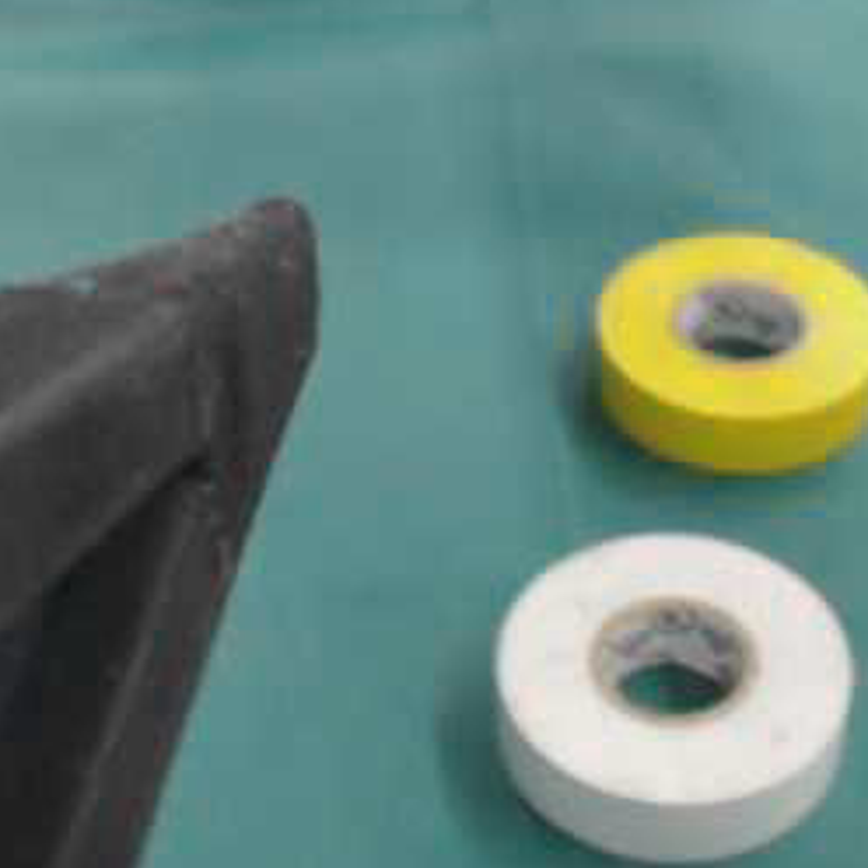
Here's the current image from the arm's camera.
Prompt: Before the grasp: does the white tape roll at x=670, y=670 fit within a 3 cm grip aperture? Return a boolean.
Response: false

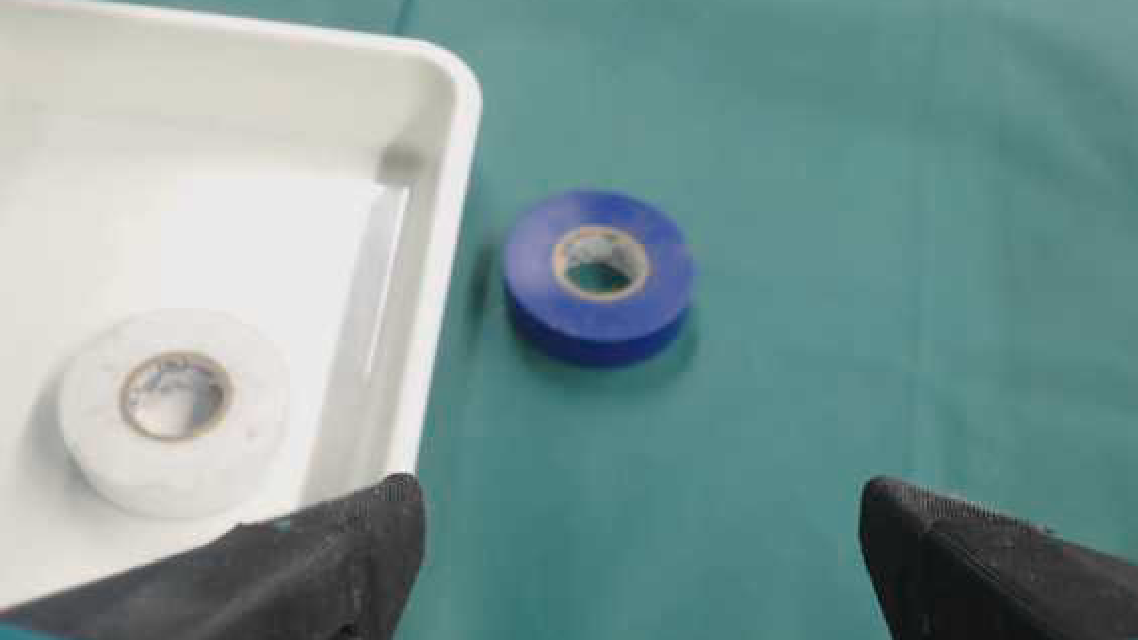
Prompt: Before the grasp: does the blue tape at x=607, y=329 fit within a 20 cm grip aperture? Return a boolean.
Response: true

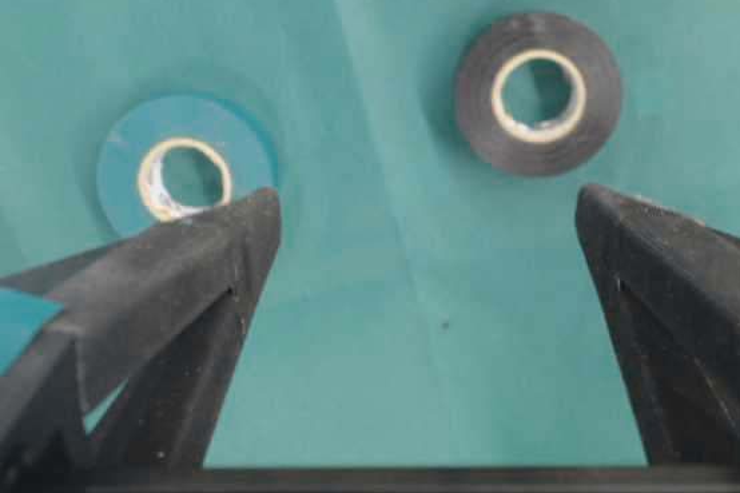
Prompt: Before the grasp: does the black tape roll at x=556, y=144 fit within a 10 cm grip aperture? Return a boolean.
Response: true

